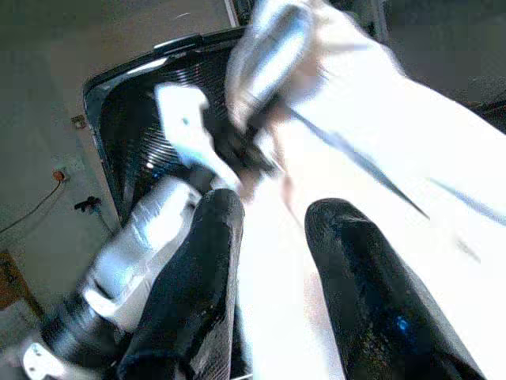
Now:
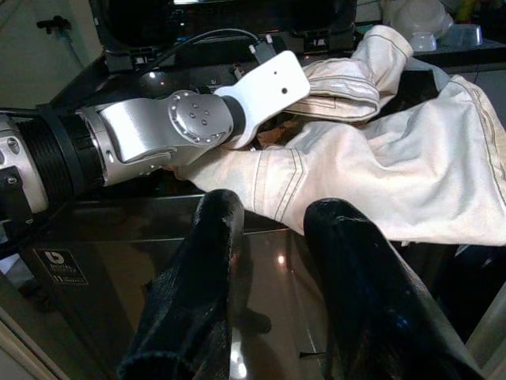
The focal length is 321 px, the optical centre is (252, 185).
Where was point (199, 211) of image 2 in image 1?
on the gripper
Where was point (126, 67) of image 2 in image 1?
hidden
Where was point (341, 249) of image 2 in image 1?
on the gripper
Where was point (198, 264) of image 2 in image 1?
on the gripper
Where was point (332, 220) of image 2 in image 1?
on the gripper
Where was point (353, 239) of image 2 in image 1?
on the gripper
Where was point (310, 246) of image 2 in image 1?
on the gripper
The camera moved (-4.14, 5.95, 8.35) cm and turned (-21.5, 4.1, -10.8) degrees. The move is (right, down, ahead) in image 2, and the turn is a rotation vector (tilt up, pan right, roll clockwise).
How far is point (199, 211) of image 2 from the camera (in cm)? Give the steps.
In image 1: it moves with the camera, so can't triangulate
Depth ≈ 9.2 cm
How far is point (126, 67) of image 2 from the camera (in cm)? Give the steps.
In image 1: hidden, so can't triangulate
Depth ≈ 69.4 cm
